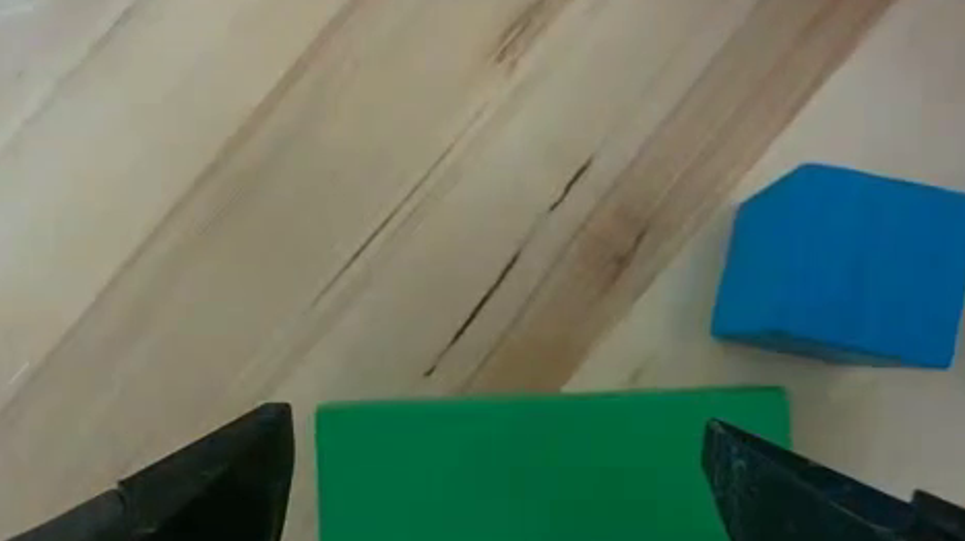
If the green block @ 519,473 were packed so it is in the same image column as the blue block @ 854,240, would that mean pushing it right? Answer: Yes.
If a laser pointer held at the blue block @ 854,240 put its dot on the green block @ 519,473, in which direction across the image was it shining, right or left? Answer: Left.
If the picture were flipped upside down, would the blue block @ 854,240 be above the green block @ 519,473? Answer: No.
